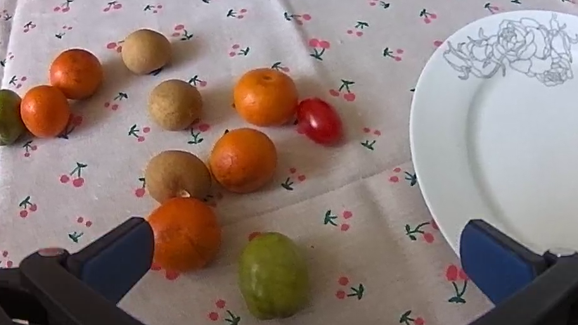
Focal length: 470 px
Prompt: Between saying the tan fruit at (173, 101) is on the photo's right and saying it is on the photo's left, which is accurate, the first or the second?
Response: the second

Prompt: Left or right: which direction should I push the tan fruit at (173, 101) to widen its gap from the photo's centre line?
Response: left

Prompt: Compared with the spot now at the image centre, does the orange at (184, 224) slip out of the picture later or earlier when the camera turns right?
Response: earlier

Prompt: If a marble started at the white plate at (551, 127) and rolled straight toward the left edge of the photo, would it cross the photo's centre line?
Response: yes

